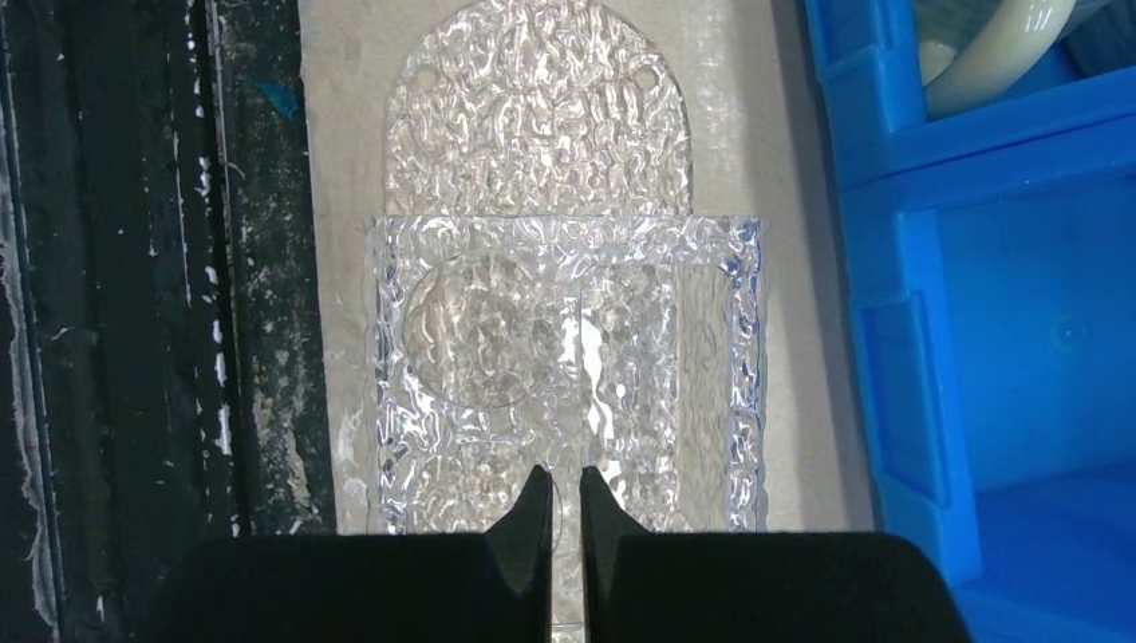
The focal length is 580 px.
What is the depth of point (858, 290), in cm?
21.3
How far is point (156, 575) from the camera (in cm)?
21.0
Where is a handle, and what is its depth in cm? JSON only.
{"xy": [1020, 34], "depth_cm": 15.8}
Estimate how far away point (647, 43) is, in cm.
22.8
